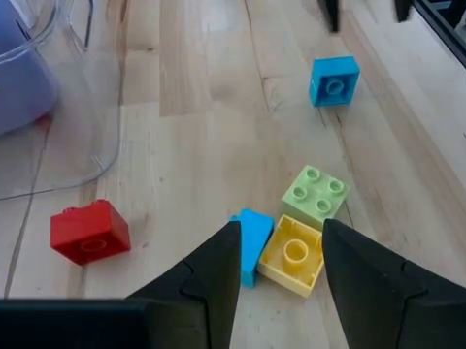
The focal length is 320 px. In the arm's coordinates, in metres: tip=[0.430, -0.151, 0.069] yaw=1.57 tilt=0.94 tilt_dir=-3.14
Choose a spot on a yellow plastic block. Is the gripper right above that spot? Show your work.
Yellow plastic block: at (292, 257)
Going straight down, the gripper lands at: (274, 286)
Gap right in the picture ≈ 0.010 m
Gap up in the picture ≈ 0.013 m
Picture right, in the arm's axes = (cos(yaw), sin(yaw)) = (cos(1.57), sin(1.57)) = (0.001, 1.000)
Picture up, in the arm's axes = (-sin(yaw), cos(yaw)) = (-1.000, 0.001)
Move = gap right × picture right + gap up × picture up = 0.010 × (0.001, 1.000) + 0.013 × (-1.000, 0.001) = (-0.013, 0.010) m
Target = tip + move = (0.430, -0.151) + (-0.013, 0.010) = (0.417, -0.141) m
Distance to move = √((-0.013)² + 0.010²) = 0.016 m
Lined up (within 0.02 m)? 0.016 < 0.02, so yes
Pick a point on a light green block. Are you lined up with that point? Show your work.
Light green block: at (314, 198)
Going straight down, the gripper lands at: (274, 286)
Gap right in the picture ≈ 0.025 m
Gap up in the picture ≈ 0.050 m
Picture right, in the arm's axes = (cos(yaw), sin(yaw)) = (cos(1.57), sin(1.57)) = (0.001, 1.000)
Picture up, in the arm's axes = (-sin(yaw), cos(yaw)) = (-1.000, 0.001)
Move = gap right × picture right + gap up × picture up = 0.025 × (0.001, 1.000) + 0.050 × (-1.000, 0.001) = (-0.050, 0.025) m
Target = tip + move = (0.430, -0.151) + (-0.050, 0.025) = (0.380, -0.126) m
Distance to move = √((-0.050)² + 0.025²) = 0.056 m
Lined up (within 0.02 m)? 0.056 ≥ 0.02, so no
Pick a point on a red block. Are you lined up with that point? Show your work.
Red block: at (89, 234)
Going straight down, the gripper lands at: (274, 286)
Gap right in the picture ≈ -0.099 m
Gap up in the picture ≈ 0.022 m
Picture right, in the arm's axes = (cos(yaw), sin(yaw)) = (cos(1.57), sin(1.57)) = (0.001, 1.000)
Picture up, in the arm's axes = (-sin(yaw), cos(yaw)) = (-1.000, 0.001)
Move = gap right × picture right + gap up × picture up = -0.099 × (0.001, 1.000) + 0.022 × (-1.000, 0.001) = (-0.022, -0.099) m
Target = tip + move = (0.430, -0.151) + (-0.022, -0.099) = (0.408, -0.250) m
Distance to move = √((-0.022)² + (-0.099)²) = 0.101 m
Lined up (within 0.02 m)? 0.101 ≥ 0.02, so no
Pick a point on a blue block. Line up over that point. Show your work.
Blue block: at (335, 74)
Going straight down, the gripper lands at: (274, 286)
Gap right in the picture ≈ 0.049 m
Gap up in the picture ≈ 0.149 m
Picture right, in the arm's axes = (cos(yaw), sin(yaw)) = (cos(1.57), sin(1.57)) = (0.001, 1.000)
Picture up, in the arm's axes = (-sin(yaw), cos(yaw)) = (-1.000, 0.001)
Move = gap right × picture right + gap up × picture up = 0.049 × (0.001, 1.000) + 0.149 × (-1.000, 0.001) = (-0.149, 0.049) m
Target = tip + move = (0.430, -0.151) + (-0.149, 0.049) = (0.281, -0.102) m
Distance to move = √((-0.149)² + 0.049²) = 0.157 m
Lined up before the move (within 0.02 m)? 0.157 ≥ 0.02, so no
